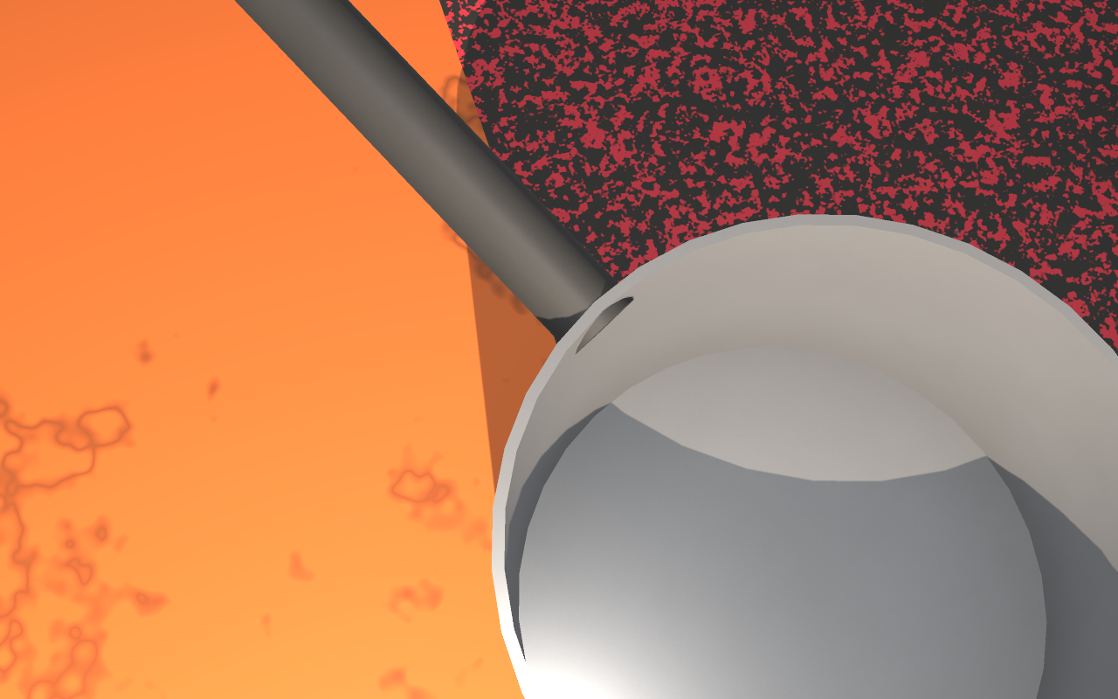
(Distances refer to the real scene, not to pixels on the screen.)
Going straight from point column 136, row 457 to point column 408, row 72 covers 15.9 centimetres.
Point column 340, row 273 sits 45.0 centimetres from the camera.
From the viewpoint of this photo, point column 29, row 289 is 44.7 centimetres away.
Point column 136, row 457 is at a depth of 43.0 centimetres.
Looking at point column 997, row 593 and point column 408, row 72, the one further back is point column 997, row 593.
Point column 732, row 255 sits 36.5 centimetres from the camera.
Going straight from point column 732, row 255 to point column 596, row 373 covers 5.4 centimetres.
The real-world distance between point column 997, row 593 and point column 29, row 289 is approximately 31.9 centimetres.
